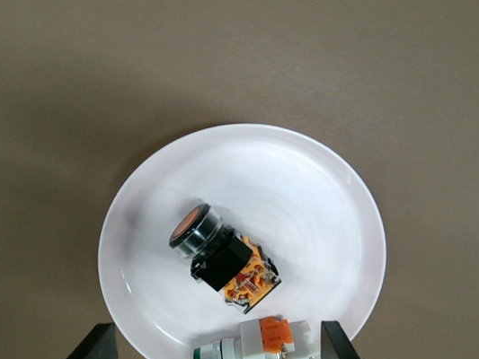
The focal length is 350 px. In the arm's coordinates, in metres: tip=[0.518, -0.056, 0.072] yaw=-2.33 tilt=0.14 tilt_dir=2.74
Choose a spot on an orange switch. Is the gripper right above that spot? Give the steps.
Orange switch: at (221, 253)
Spot straight below the gripper: (218, 283)
Offset right in the image ~ 0.003 m
Offset up in the image ~ 0.019 m
Image right, in the arm's axes = (cos(yaw), sin(yaw)) = (cos(-2.33), sin(-2.33)) = (-0.688, -0.725)
Image up, in the arm's axes = (-sin(yaw), cos(yaw)) = (0.725, -0.688)
Move = offset right * image right + offset up * image up = 0.003 * (-0.688, -0.725) + 0.019 * (0.725, -0.688) = (0.012, -0.015) m
Target = tip + move = (0.518, -0.056) + (0.012, -0.015) = (0.530, -0.071) m
Length of the move = sqrt(0.012**2 + (-0.015)**2) = 0.019 m
Lined up (within 0.02 m)? 0.019 < 0.02, so yes
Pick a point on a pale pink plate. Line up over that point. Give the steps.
Pale pink plate: at (311, 209)
Spot straight below the gripper: (218, 283)
Offset right in the image ~ 0.062 m
Offset up in the image ~ 0.037 m
Image right, in the arm's axes = (cos(yaw), sin(yaw)) = (cos(-2.33), sin(-2.33)) = (-0.688, -0.725)
Image up, in the arm's axes = (-sin(yaw), cos(yaw)) = (0.725, -0.688)
Move = offset right * image right + offset up * image up = 0.062 * (-0.688, -0.725) + 0.037 * (0.725, -0.688) = (-0.016, -0.070) m
Target = tip + move = (0.518, -0.056) + (-0.016, -0.070) = (0.502, -0.126) m
Length of the move = sqrt((-0.016)**2 + (-0.070)**2) = 0.072 m
Lined up before moving (within 0.02 m)? 0.072 >= 0.02, so no
